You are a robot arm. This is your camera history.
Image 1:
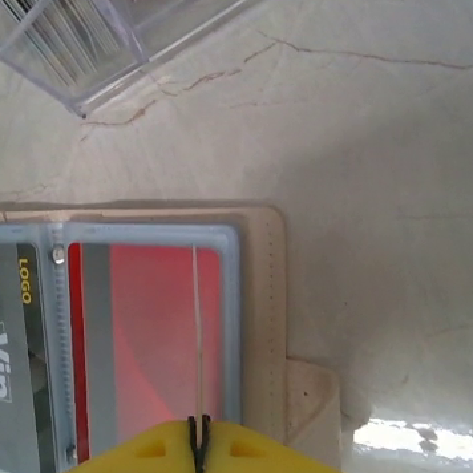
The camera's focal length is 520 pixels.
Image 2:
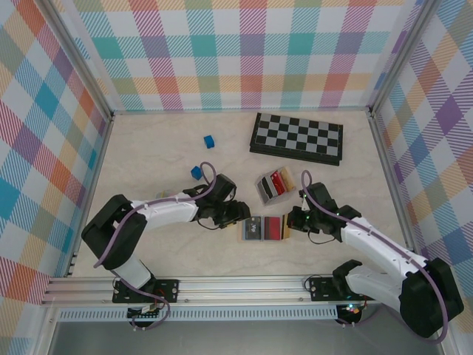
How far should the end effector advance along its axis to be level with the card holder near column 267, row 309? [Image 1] 5.4 cm.
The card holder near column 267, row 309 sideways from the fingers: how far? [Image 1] Right: 1.9 cm.
